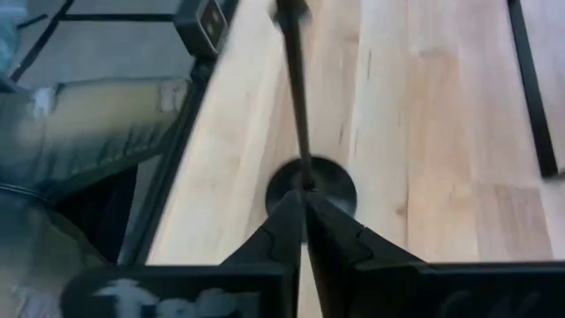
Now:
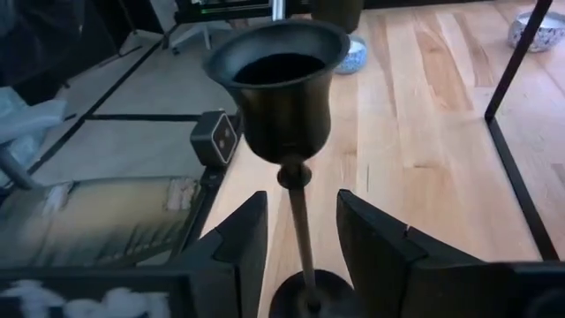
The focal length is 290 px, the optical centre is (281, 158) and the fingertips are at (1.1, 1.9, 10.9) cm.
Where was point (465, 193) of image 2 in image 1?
[470, 84]
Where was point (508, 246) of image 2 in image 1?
[506, 142]
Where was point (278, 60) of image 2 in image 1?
out of view
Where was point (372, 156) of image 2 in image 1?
[376, 41]
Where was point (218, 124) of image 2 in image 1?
[205, 3]
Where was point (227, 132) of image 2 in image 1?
[215, 15]
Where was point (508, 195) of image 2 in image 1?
[515, 87]
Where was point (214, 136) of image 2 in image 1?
[201, 18]
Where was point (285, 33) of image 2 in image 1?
out of view
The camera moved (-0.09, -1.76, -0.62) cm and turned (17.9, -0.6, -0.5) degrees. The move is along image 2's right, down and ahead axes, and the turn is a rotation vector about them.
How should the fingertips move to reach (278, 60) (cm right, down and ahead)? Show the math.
In image 1: out of view, so can't triangulate
Depth by eye ≈ 9.3 cm
Right of the camera = (x − centre x) × depth ÷ focal length = (278 − 281) × 9.3 ÷ 290 = -0.1 cm
Down from the camera = (y − centre y) × depth ÷ focal length = (60 − 158) × 9.3 ÷ 290 = -3.1 cm
Offset = (right, down, depth) − fingertips = (-0.1, -3.1, 9.3) − (1.1, 1.9, 10.9) = (-1.2, -5.0, -1.6) cm
Would the fingertips close on that exact spot? no
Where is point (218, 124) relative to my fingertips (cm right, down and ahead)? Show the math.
In image 1: (205, 3)
Lens distortion: small
Without the rotation = (205, 3) rotated by (-17.9, 0.6, 0.5) degrees = (217, 105)
Shift in y = 105 − 124 = -19 px
Pixels from centre = 105 − 158 = -53 px
Depth = (focal length × move down − pixels from centre × move ahead) ÷ shift = (290 × (-1.76) − (-53) × (-0.62)) ÷ (-19) = (-510.4 − 32.86) ÷ (-19) = -543.26 ÷ (-19) = 28.6 cm
Right of the camera = (x − centre x) × depth ÷ focal length = (218 − 281) × 28.6 ÷ 290 = -6.2 cm
Down from the camera = (y − centre y) × depth ÷ focal length = (124 − 158) × 28.6 ÷ 290 = -3.4 cm
Offset = (right, down, depth) − fingertips = (-6.2, -3.4, 28.6) − (1.1, 1.9, 10.9) = (-7.3, -5.3, 17.7) cm
Would the fingertips close on that exact spot? no
